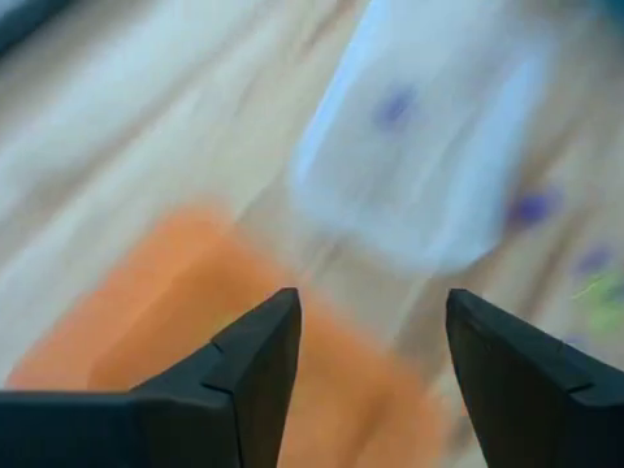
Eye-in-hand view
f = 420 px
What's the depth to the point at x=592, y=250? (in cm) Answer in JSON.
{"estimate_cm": 33.6}
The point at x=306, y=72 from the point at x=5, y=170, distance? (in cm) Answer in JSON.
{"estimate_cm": 21.4}
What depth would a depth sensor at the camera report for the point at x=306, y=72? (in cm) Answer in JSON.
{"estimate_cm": 33.1}
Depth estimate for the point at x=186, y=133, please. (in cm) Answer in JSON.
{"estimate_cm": 30.1}
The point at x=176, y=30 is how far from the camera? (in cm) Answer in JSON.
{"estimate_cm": 32.0}
